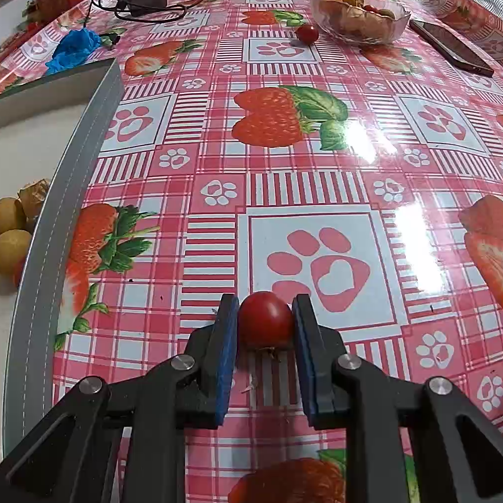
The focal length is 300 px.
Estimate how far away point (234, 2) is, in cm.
39.1
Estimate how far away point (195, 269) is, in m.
0.139
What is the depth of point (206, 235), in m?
0.149
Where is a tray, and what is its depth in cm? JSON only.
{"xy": [43, 128], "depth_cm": 20.6}
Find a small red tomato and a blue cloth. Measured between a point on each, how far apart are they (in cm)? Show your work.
Small red tomato: at (264, 316), depth: about 10.6 cm
Blue cloth: at (79, 43), depth: about 28.2 cm
Offset across the image: about 35.6 cm
Depth offset = 28.2 - 10.6 = 17.6 cm
Total distance = sqrt(offset across the image^2 + depth offset^2) = sqrt(35.6^2 + 17.6^2) = 39.7 cm
